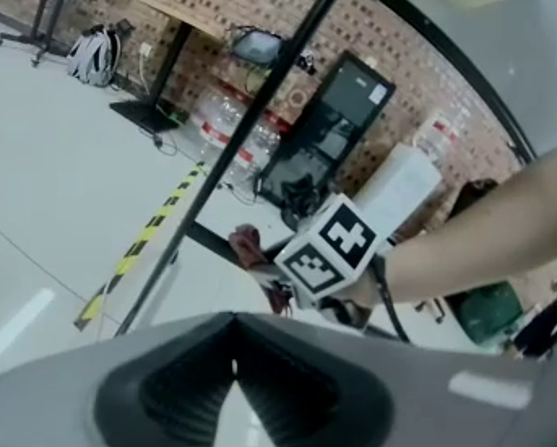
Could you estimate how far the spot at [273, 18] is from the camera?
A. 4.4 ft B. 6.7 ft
A

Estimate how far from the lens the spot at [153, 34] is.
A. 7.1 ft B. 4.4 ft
B

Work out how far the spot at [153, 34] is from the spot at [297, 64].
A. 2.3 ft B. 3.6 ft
B

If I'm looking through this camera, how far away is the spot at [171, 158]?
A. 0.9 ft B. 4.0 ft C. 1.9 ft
B

